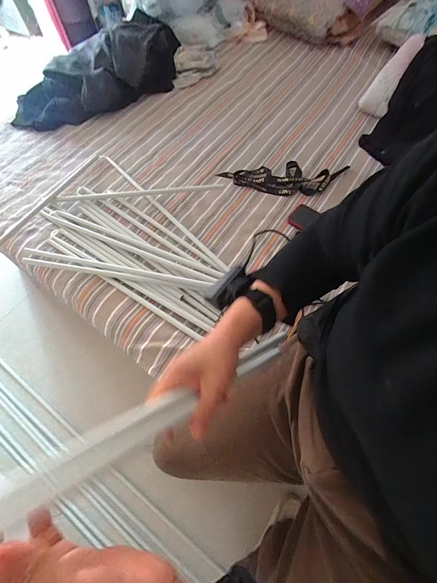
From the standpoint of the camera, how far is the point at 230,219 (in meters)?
0.81

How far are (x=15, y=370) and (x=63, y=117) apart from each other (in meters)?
1.04

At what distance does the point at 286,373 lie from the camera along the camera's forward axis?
1.557 feet

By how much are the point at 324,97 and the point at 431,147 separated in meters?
1.10

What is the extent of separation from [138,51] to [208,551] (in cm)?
175.9

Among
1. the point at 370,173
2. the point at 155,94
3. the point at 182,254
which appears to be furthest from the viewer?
the point at 155,94

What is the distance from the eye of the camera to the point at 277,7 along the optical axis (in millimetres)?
1238

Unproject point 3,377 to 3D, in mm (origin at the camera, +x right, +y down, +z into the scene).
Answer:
(-893, 360, 1134)

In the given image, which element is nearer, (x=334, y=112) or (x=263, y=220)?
(x=263, y=220)

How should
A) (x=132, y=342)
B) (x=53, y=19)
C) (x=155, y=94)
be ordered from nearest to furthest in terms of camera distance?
1. (x=132, y=342)
2. (x=155, y=94)
3. (x=53, y=19)

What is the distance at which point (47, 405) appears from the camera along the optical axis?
3.559ft

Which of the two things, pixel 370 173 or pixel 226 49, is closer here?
pixel 370 173

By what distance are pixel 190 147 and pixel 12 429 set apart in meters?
1.24

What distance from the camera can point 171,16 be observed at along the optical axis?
3.859 ft

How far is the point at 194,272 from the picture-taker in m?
0.70

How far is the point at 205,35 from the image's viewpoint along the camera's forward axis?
117.4 cm

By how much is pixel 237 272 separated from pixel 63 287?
58.7 cm

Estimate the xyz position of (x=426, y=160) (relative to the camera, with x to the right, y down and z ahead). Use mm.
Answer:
(154, -97, 202)

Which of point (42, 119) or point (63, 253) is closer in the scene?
point (63, 253)

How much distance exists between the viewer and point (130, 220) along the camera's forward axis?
81.1 cm

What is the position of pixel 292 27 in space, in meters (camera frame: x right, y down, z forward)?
(0.335, -1.201, 1.240)

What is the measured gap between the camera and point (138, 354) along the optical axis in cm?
64.9

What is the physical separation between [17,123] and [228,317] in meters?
1.27
